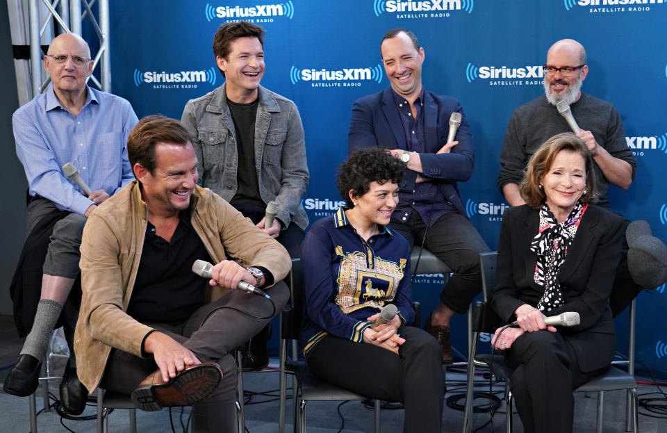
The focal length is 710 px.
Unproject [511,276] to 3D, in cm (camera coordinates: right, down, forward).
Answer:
(73, 25, 294)

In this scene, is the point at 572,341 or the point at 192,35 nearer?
the point at 572,341

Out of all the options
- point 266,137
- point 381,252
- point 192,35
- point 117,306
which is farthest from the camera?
point 192,35

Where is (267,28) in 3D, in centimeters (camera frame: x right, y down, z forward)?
(-43, -121, 462)

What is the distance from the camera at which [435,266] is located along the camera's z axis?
3627 mm

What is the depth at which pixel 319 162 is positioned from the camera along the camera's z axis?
15.2 ft

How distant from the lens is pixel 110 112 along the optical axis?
3844 millimetres

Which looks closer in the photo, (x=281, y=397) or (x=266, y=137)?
(x=281, y=397)

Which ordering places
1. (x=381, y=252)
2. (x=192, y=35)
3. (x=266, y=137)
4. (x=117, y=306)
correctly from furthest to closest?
(x=192, y=35)
(x=266, y=137)
(x=381, y=252)
(x=117, y=306)

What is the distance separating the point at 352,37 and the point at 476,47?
773mm

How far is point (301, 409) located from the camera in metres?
2.58

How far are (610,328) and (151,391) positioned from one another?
1.76 metres

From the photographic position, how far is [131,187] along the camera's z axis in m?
2.69

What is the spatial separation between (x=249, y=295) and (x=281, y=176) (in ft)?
4.74

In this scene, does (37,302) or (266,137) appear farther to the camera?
(266,137)

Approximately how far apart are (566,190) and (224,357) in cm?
150

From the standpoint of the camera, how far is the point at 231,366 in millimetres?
2459

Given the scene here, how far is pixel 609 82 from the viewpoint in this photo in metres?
4.07

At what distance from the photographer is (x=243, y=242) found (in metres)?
2.81

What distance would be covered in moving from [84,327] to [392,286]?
3.86ft

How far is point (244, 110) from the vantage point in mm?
3881

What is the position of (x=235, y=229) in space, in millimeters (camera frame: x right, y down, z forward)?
(-390, 50, 2832)

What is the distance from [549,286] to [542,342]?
33 centimetres
